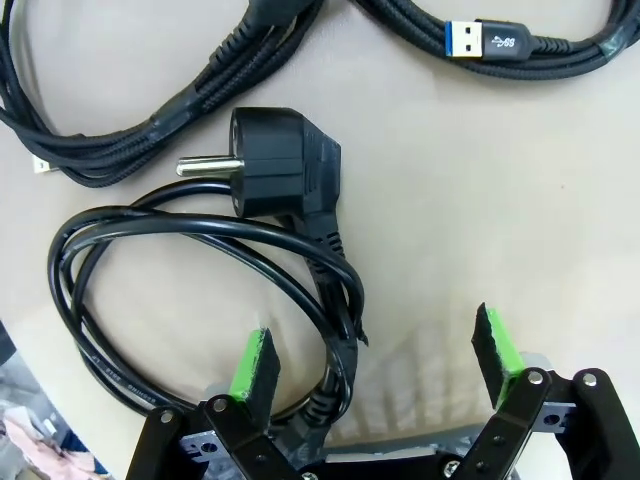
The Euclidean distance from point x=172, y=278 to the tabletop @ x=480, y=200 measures 13.8 centimeters.
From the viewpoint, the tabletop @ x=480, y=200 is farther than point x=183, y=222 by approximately 2.2 centimeters.
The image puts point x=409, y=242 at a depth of 14.7 centimeters.
